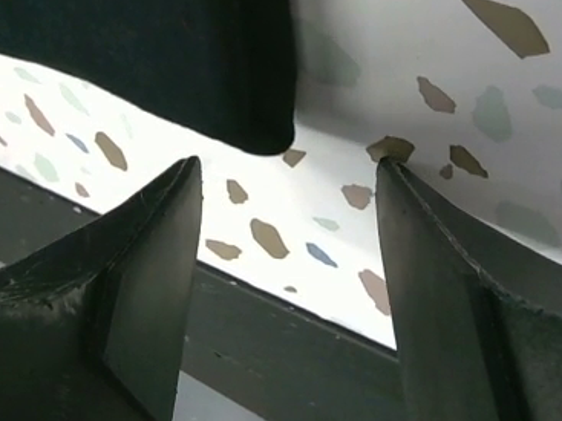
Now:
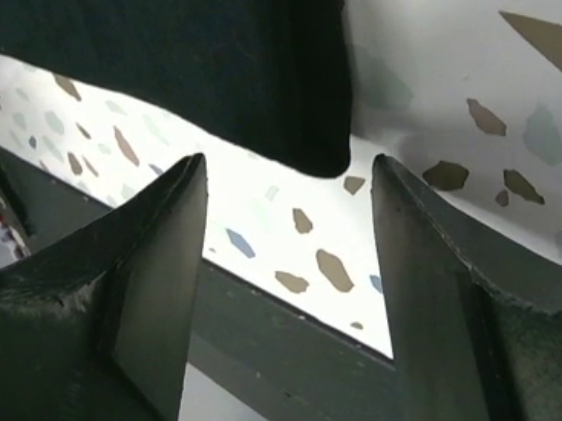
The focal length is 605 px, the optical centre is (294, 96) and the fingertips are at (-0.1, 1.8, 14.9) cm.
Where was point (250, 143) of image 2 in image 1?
[190, 122]
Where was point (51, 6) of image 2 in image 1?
out of view
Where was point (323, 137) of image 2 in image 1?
[267, 115]
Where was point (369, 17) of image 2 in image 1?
out of view
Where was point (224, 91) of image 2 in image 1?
[163, 68]
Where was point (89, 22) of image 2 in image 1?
out of view
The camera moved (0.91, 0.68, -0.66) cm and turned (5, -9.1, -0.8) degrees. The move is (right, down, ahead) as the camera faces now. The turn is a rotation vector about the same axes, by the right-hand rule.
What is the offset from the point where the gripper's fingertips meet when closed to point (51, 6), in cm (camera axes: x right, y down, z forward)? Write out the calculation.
Same point in image 1: out of view, so can't triangulate
Depth ~ 20.2 cm
Right of the camera = (x - centre x) * depth / focal length = (51 - 294) * 20.2 / 605 = -8.1 cm
Down from the camera = (y - centre y) * depth / focal length = (6 - 96) * 20.2 / 605 = -3.0 cm
Offset = (right, down, depth) - fingertips = (-8.1, -3.0, 20.2) - (-0.1, 1.8, 14.9) = (-8.0, -4.8, 5.3) cm
Between the fingers? no
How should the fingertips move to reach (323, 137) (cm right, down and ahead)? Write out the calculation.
Same point in image 1: (267, 115)
Lens distortion: small
Without the rotation = (267, 115) rotated by (-5, 9.1, 0.8) degrees = (363, 169)
Disparity in x = 363 - 323 = 40 px
Pixels from centre = 363 - 294 = 69 px
Depth = (focal length * move right - pixels from centre * move ahead) / disparity = (605 * 0.91 - 69 * (-0.66)) / 40 = (550.55 - (-45.54)) / 40 = 596.09 / 40 = 14.9 cm
Right of the camera = (x - centre x) * depth / focal length = (323 - 294) * 14.9 / 605 = 0.7 cm
Down from the camera = (y - centre y) * depth / focal length = (137 - 96) * 14.9 / 605 = 1.0 cm
Offset = (right, down, depth) - fingertips = (0.7, 1.0, 14.9) - (-0.1, 1.8, 14.9) = (0.8, -0.8, 0.0) cm
Between the fingers? maybe
